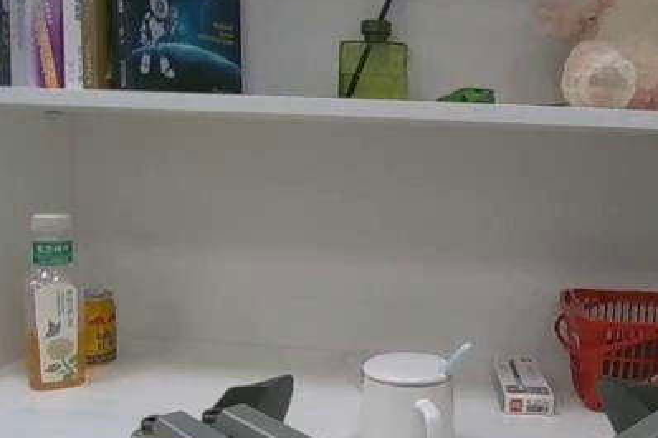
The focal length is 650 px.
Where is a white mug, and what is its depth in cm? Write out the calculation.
Pixel: (407, 397)
Opposite edges: (362, 393), (453, 393)
Size in the image = 453 - 362 = 91 px
Real size: about 8.3 cm
Depth = focal length * real size / size in the image = 650 * 8.3 / 91 = 59.3 cm
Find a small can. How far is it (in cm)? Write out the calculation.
Pixel: (98, 326)
Opposite edges: (99, 291), (99, 362)
Size in the image = 362 - 291 = 71 px
Real size: about 9.2 cm
Depth = focal length * real size / size in the image = 650 * 9.2 / 71 = 84.2 cm
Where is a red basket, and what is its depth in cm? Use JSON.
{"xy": [625, 331], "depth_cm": 73.7}
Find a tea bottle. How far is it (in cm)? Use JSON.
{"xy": [52, 304], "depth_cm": 74.4}
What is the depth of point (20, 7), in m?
0.763
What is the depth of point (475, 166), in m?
0.899
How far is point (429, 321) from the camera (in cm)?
93.5
